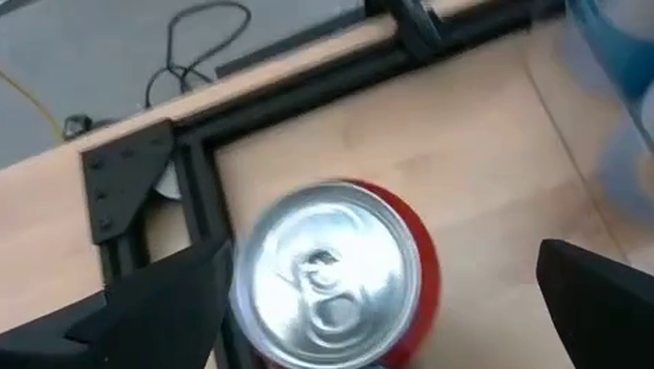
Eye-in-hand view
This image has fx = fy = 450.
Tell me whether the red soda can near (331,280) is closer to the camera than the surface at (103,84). yes
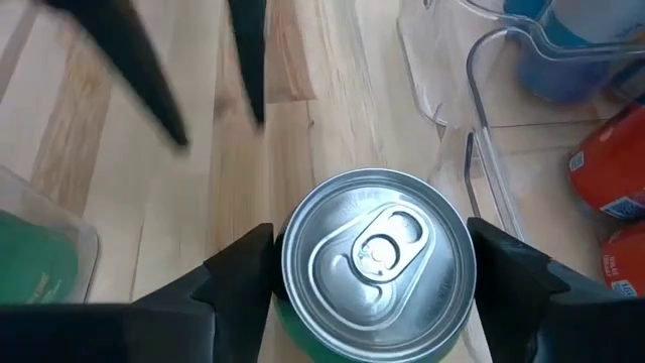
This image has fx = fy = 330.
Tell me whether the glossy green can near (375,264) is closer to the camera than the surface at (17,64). yes
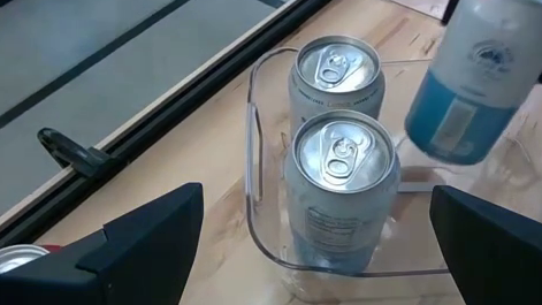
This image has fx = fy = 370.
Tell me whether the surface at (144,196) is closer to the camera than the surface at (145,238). no
